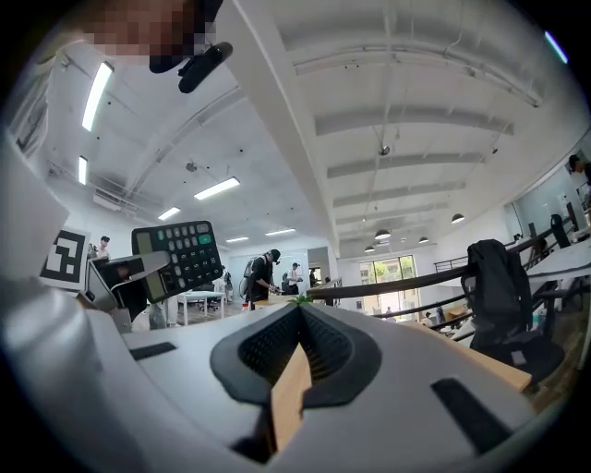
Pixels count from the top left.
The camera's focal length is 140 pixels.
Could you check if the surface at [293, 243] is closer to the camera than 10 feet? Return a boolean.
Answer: false
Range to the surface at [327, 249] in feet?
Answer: approx. 20.7 feet
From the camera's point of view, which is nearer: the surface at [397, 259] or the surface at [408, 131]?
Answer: the surface at [408, 131]
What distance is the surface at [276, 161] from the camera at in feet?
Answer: approx. 10.2 feet
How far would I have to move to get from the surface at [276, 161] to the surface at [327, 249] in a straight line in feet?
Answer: approx. 14.6 feet
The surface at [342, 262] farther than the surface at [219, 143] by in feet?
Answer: approx. 17.1 feet
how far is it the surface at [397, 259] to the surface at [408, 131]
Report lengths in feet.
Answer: approx. 22.2 feet
